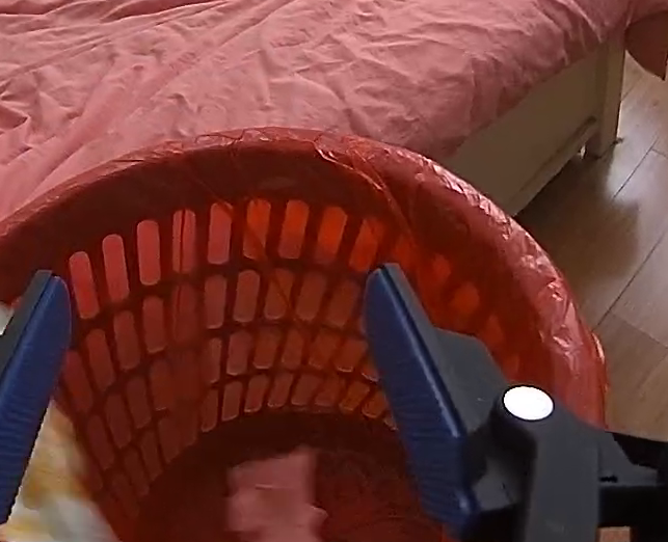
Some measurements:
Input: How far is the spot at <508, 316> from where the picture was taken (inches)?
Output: approx. 8.9 inches
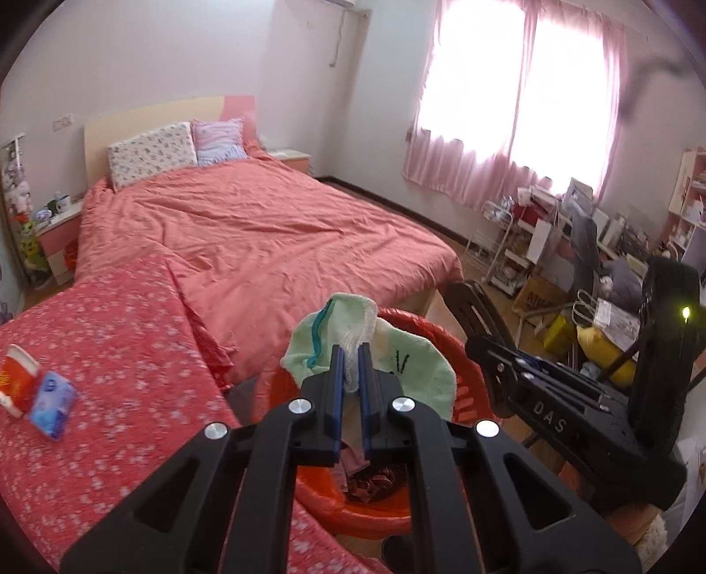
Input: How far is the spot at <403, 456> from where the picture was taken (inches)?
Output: approx. 2.6 inches
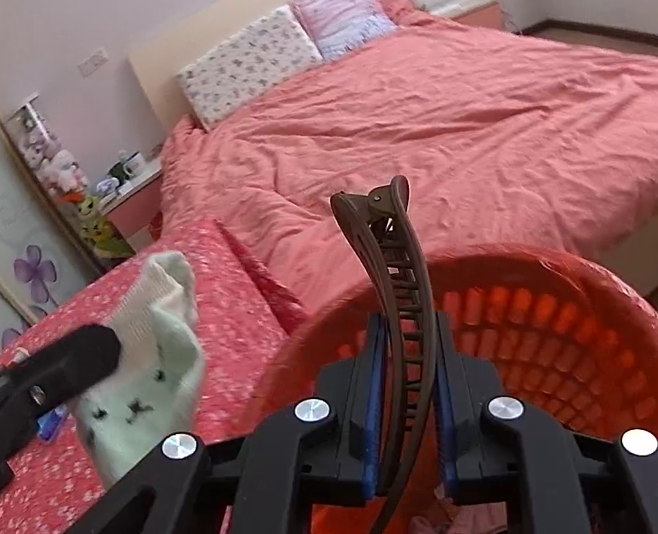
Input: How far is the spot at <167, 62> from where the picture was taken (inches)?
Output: approx. 76.6 inches
